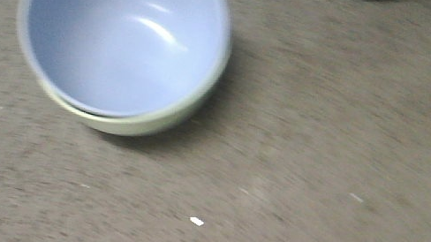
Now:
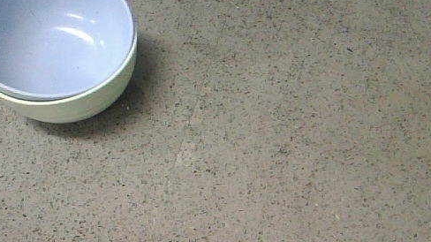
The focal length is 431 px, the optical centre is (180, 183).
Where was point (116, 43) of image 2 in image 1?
[194, 46]
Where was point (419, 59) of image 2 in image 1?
out of view
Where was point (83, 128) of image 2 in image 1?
[141, 140]
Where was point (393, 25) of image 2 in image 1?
out of view
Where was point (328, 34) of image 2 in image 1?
out of view
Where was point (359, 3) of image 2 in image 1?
out of view
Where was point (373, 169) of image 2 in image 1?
out of view
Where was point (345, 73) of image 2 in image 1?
out of view
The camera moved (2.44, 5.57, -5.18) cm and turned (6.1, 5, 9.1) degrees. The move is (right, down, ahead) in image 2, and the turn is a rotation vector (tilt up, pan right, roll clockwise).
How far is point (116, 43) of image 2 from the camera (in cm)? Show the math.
Match in image 1: (194, 46)
Lens distortion: small
With the camera's turn undone = (194, 46) rotated by (-6.1, -5, -9.1) degrees = (139, 97)
Parallax in y = 97 - 43 = 54 px
Pixels from centre = 97 - 183 = -86 px
Depth = (focal length * move down - pixels from centre * move ahead) / parallax = (431 * 5.57 - (-86) * (-5.18)) / 54 = (2400.67 - 445.48) / 54 = 1955.19 / 54 = 36.2 cm
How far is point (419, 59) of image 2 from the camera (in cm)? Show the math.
Match in image 1: out of view, so can't triangulate
Depth by eye ≈ 38.3 cm
